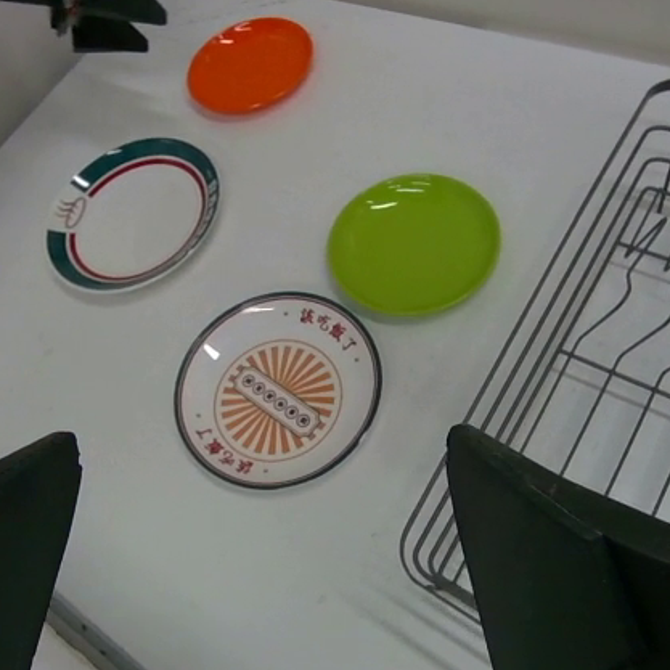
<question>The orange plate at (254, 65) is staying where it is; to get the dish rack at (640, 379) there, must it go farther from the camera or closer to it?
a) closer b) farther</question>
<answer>b)</answer>
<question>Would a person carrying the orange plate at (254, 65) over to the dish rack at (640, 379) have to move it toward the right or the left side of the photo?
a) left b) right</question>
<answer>b)</answer>
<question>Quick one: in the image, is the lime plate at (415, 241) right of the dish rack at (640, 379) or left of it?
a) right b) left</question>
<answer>b)</answer>
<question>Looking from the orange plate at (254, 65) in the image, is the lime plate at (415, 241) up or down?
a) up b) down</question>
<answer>b)</answer>
